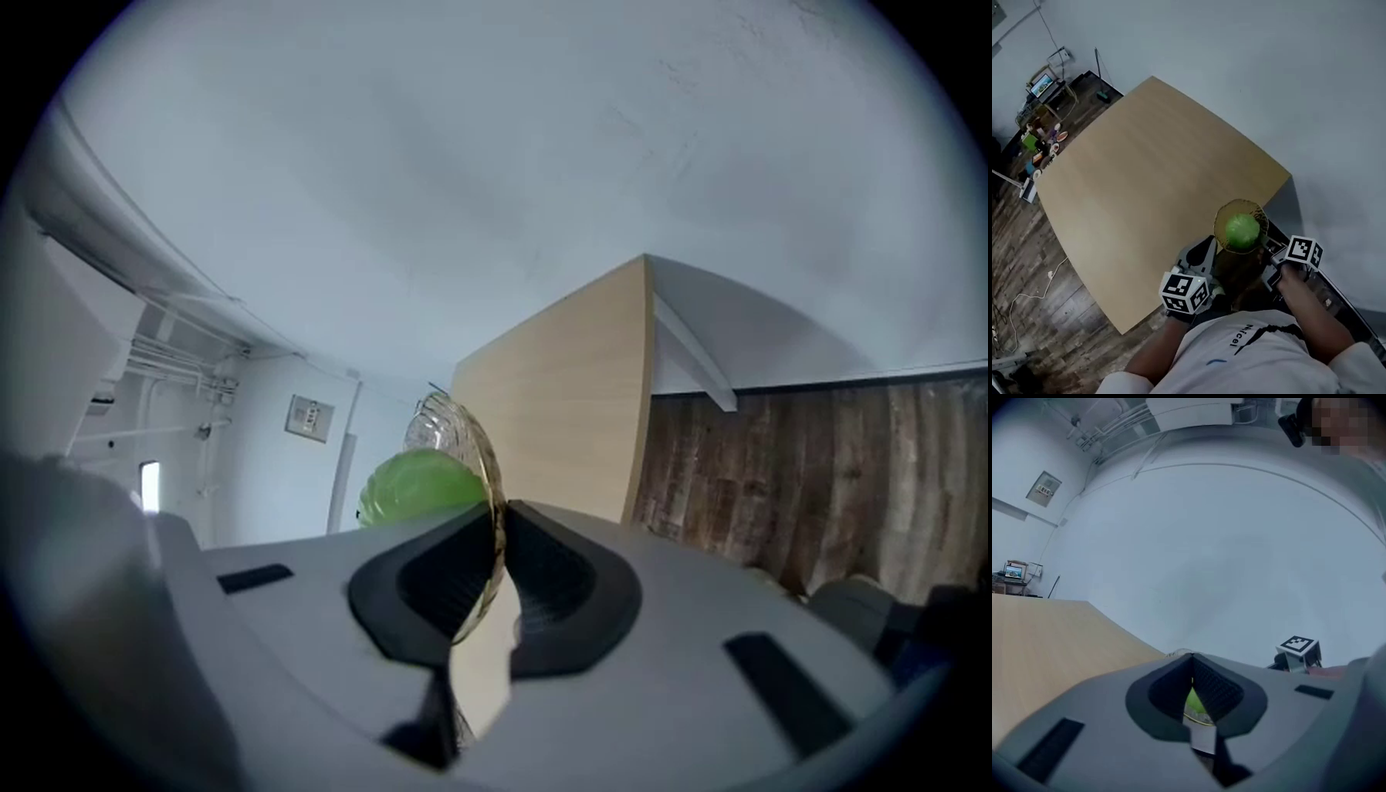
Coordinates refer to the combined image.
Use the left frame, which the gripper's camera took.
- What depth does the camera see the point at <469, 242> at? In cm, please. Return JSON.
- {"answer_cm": 36.9}
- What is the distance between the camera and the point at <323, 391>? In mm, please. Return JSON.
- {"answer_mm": 2481}
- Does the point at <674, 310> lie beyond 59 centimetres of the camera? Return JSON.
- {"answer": false}
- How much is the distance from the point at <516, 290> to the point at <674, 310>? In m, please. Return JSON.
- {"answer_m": 0.330}
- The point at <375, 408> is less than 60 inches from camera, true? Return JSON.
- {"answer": false}
